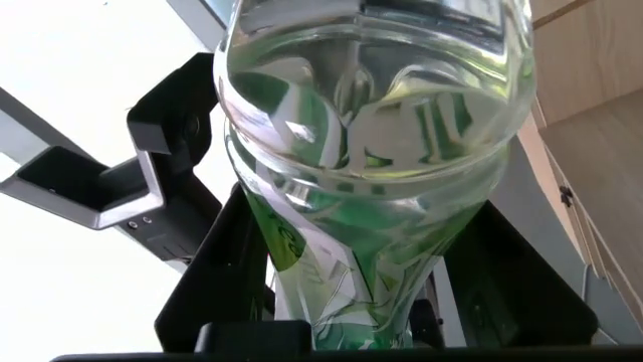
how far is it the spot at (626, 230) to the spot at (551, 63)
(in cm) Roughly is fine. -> 37 centimetres
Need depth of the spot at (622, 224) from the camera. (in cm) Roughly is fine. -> 56 centimetres
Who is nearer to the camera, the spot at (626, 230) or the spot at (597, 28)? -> the spot at (626, 230)
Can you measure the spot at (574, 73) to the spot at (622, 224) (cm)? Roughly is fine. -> 34 centimetres
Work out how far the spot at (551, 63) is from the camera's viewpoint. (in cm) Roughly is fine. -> 70 centimetres
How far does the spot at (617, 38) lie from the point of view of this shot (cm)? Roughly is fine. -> 65 centimetres
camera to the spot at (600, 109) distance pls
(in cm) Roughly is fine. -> 74 centimetres
